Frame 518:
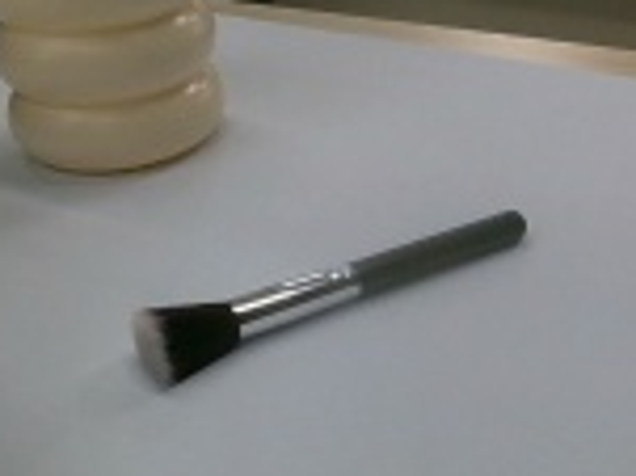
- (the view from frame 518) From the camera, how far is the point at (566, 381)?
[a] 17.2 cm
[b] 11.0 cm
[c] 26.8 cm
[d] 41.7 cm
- [c] 26.8 cm
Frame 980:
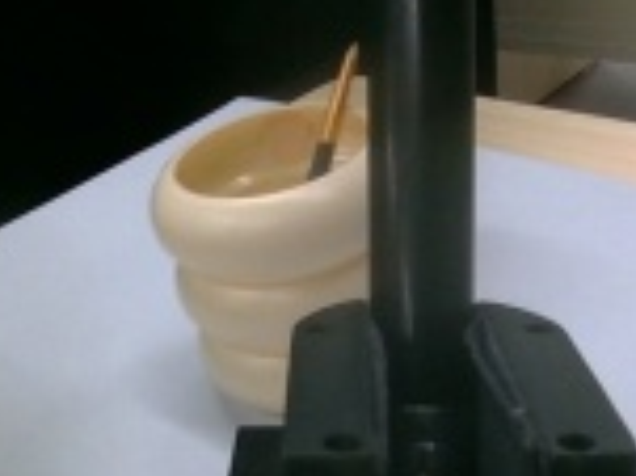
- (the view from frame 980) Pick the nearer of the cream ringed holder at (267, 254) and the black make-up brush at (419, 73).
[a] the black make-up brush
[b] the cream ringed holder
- [a] the black make-up brush
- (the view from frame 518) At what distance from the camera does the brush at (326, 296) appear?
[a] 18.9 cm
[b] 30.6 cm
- [b] 30.6 cm
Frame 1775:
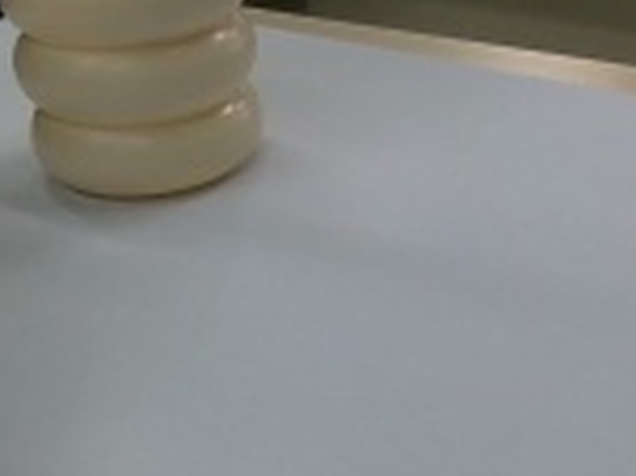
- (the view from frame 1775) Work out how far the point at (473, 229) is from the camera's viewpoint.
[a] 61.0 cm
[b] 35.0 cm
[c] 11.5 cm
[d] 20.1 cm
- [b] 35.0 cm
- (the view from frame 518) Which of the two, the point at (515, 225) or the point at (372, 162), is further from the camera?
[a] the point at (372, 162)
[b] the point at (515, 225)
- [a] the point at (372, 162)
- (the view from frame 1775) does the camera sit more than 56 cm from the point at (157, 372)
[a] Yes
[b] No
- [b] No
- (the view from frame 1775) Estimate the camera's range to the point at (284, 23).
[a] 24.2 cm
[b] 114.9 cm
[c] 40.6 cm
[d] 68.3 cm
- [d] 68.3 cm
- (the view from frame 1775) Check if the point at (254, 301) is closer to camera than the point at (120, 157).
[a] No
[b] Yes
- [b] Yes
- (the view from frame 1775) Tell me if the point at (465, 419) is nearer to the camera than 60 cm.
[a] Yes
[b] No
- [a] Yes
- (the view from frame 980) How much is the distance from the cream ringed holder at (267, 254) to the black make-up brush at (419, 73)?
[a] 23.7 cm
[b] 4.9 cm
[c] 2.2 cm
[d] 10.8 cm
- [a] 23.7 cm
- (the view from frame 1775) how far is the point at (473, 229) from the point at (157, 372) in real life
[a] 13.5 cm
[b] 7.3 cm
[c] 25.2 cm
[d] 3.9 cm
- [a] 13.5 cm
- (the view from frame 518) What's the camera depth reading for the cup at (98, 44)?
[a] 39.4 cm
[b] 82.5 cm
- [a] 39.4 cm
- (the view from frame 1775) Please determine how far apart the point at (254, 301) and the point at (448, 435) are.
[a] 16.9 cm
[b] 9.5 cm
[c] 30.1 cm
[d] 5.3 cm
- [b] 9.5 cm
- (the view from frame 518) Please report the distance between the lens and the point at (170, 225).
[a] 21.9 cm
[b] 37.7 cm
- [b] 37.7 cm
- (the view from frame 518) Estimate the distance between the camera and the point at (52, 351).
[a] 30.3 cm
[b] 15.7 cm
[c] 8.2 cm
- [a] 30.3 cm
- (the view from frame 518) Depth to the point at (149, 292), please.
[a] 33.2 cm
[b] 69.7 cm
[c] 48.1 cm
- [a] 33.2 cm
